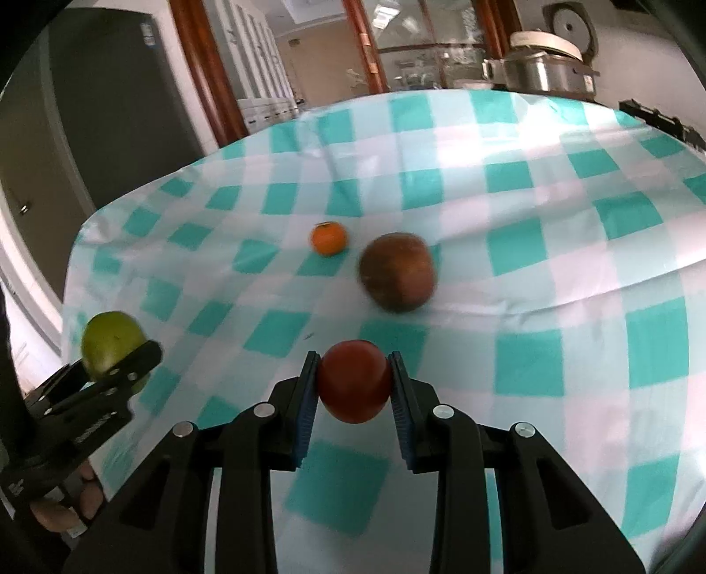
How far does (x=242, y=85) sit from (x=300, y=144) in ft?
5.07

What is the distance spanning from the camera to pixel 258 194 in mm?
414

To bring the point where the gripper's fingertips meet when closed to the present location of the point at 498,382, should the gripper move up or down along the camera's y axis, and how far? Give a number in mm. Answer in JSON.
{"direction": "down", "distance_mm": 26}

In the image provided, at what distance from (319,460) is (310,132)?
407 mm

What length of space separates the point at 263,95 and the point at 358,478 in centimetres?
238.5

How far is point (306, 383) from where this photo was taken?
95 mm

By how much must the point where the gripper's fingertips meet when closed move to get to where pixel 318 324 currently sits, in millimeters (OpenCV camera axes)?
(-35, -7, 123)

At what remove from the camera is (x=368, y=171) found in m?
0.35

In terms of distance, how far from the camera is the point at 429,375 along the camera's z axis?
185 millimetres

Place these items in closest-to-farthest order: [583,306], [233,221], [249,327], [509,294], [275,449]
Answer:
[275,449] → [583,306] → [509,294] → [249,327] → [233,221]

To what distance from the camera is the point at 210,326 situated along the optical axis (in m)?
0.29

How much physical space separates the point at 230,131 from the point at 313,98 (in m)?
3.51

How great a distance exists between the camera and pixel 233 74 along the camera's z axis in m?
1.13

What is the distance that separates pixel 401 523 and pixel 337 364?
0.11 metres

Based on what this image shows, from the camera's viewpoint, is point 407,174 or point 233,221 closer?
point 407,174

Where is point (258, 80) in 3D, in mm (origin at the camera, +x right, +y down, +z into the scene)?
(-765, -1695, 1584)

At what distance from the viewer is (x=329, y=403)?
103mm

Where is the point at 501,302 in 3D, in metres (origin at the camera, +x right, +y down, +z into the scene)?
(0.126, 0.008, 0.210)

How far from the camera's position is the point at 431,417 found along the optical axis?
0.239 ft

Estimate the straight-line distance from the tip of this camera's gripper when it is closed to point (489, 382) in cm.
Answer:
10.4

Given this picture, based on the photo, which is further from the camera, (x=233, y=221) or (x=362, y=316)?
(x=233, y=221)

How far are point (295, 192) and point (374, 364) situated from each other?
36.1cm

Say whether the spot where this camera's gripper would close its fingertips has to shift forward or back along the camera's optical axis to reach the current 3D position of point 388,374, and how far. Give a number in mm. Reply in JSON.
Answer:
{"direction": "back", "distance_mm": 23}

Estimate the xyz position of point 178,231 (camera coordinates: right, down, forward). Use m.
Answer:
(-0.268, -0.094, 0.345)

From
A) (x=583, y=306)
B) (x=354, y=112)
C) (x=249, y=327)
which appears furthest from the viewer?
(x=354, y=112)

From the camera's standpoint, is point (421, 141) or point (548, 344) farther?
point (421, 141)

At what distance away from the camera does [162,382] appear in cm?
23.7
